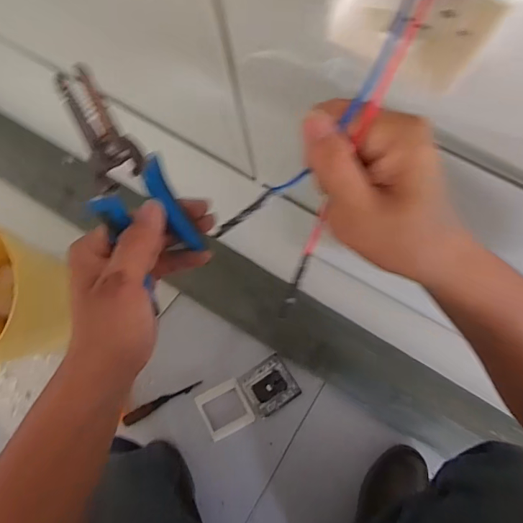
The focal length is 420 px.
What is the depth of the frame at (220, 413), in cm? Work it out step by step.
Opposite edges: (212, 387), (236, 432)
Actual span across the line of sight: about 9.1 cm
Span in the image = sqrt((236 - 212)^2 + (432 - 387)^2) = 51 px
Distance from the camera = focal length * actual span / span in the image = 420 * 9.1 / 51 = 74.9 cm
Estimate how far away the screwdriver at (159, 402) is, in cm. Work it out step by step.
Opposite edges: (123, 425), (201, 380)
Actual span across the line of sight: about 16.2 cm
Span in the image = sqrt((201 - 123)^2 + (425 - 380)^2) = 90 px
Distance from the camera = focal length * actual span / span in the image = 420 * 16.2 / 90 = 75.6 cm
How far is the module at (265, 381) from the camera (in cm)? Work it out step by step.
Opposite edges: (249, 402), (291, 374)
Actual span across the line of sight: about 9.2 cm
Span in the image = sqrt((291 - 249)^2 + (402 - 374)^2) = 50 px
Distance from the camera = focal length * actual span / span in the image = 420 * 9.2 / 50 = 77.3 cm
